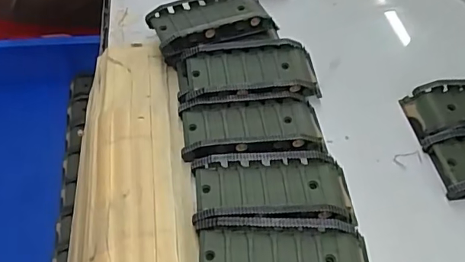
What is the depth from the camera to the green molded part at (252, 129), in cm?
32.0
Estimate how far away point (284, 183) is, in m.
0.281
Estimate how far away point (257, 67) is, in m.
0.336
